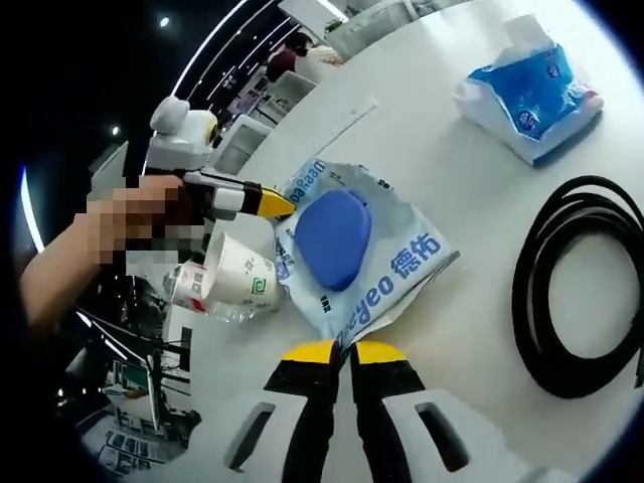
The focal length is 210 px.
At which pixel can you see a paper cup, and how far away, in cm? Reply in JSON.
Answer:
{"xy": [242, 282], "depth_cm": 20.3}

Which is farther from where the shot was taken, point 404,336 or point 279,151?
point 279,151

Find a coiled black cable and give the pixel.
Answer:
(579,292)

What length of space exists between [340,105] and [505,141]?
1.276ft

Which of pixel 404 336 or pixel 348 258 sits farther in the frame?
pixel 348 258

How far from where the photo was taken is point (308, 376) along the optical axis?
71 millimetres

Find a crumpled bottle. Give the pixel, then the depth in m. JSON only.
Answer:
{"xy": [191, 287], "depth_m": 0.211}

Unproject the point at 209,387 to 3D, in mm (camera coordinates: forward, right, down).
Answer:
(322, -284, 317)

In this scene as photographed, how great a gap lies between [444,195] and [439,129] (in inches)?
3.59

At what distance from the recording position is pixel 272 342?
9.33 inches

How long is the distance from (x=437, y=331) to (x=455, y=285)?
0.03 m

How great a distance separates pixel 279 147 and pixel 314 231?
0.49 metres

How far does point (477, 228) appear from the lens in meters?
0.13

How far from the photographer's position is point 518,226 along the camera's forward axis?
108mm

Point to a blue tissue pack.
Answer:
[527, 91]

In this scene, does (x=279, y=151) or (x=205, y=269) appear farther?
(x=279, y=151)

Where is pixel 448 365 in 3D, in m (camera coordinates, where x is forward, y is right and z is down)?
(0.109, 0.072, 0.080)

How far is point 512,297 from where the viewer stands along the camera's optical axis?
0.09 metres

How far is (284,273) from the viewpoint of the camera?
0.21 meters

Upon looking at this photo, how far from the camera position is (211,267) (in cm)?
22.3

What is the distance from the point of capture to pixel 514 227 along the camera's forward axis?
11.0 centimetres
